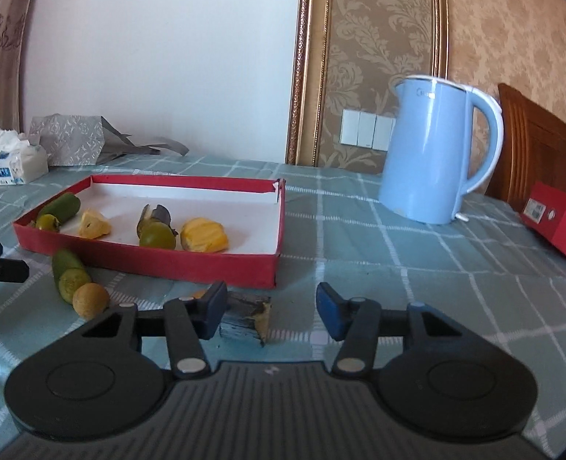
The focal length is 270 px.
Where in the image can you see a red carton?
(550,220)

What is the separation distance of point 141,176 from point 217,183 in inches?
4.87

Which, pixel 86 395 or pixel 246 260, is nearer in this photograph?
pixel 86 395

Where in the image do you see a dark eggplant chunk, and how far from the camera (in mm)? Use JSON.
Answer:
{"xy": [245, 315], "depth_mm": 144}

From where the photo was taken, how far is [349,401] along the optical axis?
0.153ft

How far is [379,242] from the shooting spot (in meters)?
0.33

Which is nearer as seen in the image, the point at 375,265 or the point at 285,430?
the point at 285,430

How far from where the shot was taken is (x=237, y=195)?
0.38 metres

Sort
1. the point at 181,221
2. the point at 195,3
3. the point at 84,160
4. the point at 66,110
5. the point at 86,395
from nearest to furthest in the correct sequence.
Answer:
the point at 86,395 → the point at 181,221 → the point at 84,160 → the point at 195,3 → the point at 66,110

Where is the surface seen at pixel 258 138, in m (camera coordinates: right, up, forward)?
(-0.071, 0.269, 0.771)

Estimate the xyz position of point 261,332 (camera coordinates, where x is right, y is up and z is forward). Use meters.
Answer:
(-0.012, -0.060, 0.153)

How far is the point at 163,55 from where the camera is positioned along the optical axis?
26.29 inches

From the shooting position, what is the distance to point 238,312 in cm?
14.5

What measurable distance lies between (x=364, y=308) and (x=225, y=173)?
1.584ft

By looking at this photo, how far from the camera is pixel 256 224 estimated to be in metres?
0.33

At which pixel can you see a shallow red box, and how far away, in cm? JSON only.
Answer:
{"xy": [177, 262], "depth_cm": 21.1}

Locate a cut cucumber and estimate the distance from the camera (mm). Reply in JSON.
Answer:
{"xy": [69, 275], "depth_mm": 166}

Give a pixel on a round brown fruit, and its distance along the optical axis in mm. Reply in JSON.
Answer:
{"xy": [91, 301], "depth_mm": 158}

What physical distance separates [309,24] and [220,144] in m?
0.44

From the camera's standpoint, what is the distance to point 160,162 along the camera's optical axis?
0.57m

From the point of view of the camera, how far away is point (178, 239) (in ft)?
0.92

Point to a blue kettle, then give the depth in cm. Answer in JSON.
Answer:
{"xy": [433, 150], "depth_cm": 36.6}

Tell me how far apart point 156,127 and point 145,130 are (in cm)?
4.5
